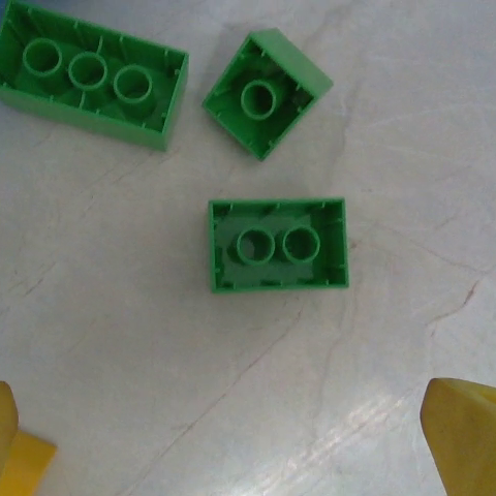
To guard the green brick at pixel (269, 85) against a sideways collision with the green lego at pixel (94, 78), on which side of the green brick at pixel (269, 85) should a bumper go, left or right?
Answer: Left
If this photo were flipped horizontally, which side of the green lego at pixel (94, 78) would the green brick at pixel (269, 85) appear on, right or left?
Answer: Left
